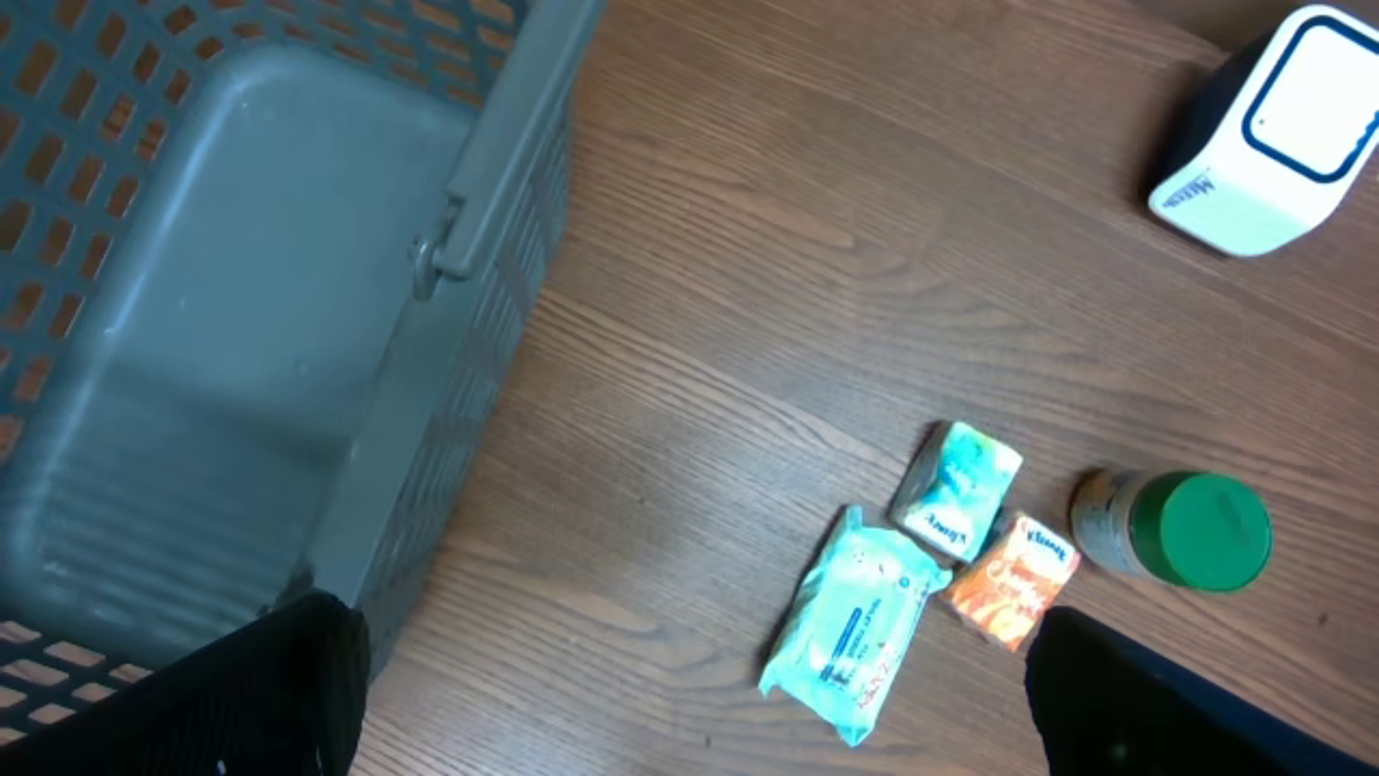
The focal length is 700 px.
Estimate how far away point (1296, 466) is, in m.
0.478
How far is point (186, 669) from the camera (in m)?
0.070
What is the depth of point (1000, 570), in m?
0.425
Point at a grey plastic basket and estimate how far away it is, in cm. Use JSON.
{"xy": [285, 160], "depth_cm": 42.4}
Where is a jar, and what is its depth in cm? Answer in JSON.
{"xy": [1175, 527], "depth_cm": 38.2}
